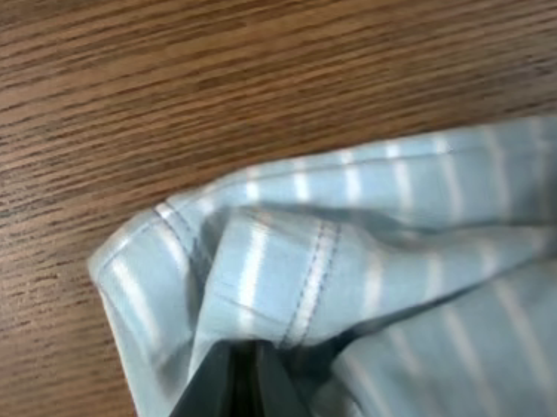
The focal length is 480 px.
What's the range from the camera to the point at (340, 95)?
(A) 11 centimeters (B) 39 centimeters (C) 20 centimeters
A
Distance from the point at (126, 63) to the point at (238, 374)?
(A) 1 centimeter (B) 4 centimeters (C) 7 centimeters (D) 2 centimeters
C
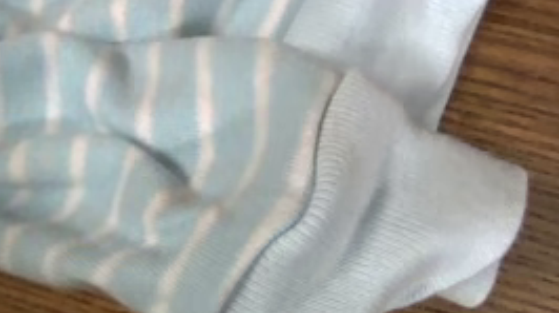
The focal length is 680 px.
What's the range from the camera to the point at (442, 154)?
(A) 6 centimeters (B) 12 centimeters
B
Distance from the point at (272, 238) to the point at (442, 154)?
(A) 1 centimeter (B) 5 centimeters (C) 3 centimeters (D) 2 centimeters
C
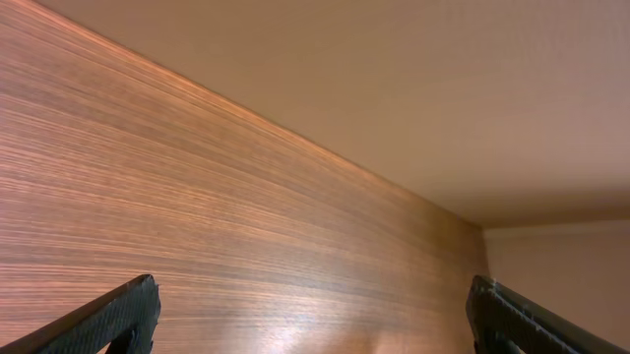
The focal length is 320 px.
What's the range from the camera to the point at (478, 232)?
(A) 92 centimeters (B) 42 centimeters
A
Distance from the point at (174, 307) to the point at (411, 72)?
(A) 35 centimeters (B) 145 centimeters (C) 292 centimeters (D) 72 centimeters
A
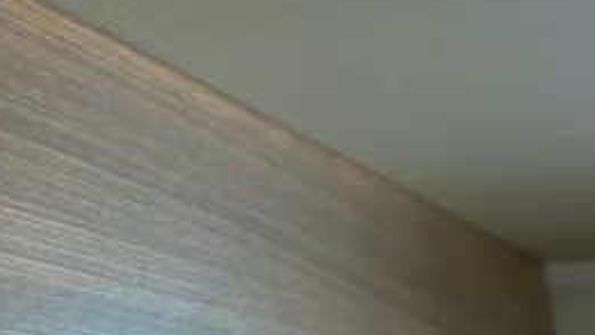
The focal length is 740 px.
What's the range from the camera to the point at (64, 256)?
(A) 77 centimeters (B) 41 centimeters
B
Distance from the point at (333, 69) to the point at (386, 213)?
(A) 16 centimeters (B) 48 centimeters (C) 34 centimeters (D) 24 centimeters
D
